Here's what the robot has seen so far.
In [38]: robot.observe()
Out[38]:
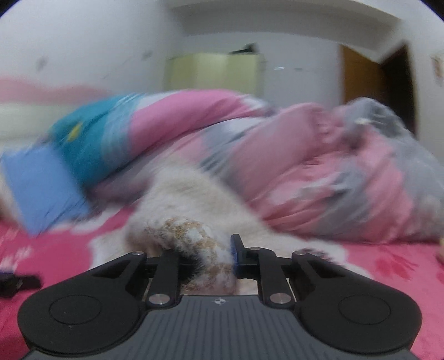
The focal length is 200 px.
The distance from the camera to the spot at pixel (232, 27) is 2.12 m.
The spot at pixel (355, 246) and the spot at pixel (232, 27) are 2.85 m apart.
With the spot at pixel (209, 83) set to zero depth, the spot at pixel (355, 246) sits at -1.58 m.
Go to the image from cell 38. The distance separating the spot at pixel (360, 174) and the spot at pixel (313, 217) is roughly 0.18 m.
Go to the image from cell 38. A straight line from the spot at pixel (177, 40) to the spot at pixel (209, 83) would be 0.93 m long.
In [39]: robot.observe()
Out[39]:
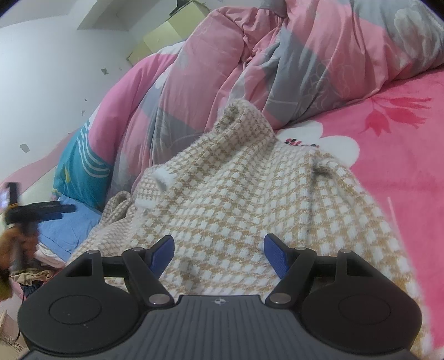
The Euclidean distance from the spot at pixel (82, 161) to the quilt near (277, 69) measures 0.62 m.
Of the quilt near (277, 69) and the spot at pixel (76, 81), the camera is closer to the quilt near (277, 69).
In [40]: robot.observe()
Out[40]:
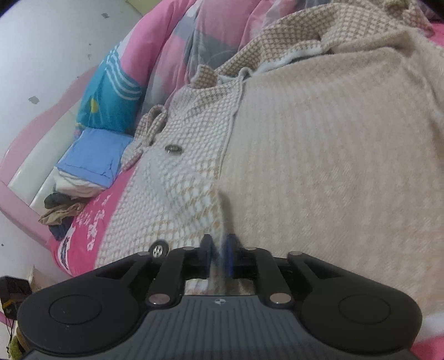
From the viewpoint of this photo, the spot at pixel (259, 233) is 0.15 m away.
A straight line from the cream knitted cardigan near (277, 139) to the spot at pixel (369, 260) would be 0.15 m long.
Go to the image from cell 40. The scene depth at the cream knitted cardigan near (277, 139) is 0.20 m.
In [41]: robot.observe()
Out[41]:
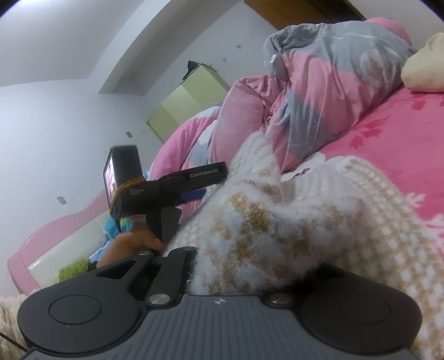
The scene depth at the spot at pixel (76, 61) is 1.62 m.
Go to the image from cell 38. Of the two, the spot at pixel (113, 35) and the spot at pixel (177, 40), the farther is the spot at pixel (177, 40).
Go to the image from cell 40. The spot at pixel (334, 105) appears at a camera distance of 0.18 m.
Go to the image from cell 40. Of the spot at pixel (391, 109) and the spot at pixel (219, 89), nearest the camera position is the spot at pixel (391, 109).
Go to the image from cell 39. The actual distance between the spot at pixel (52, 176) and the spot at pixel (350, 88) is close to 1.55 m.
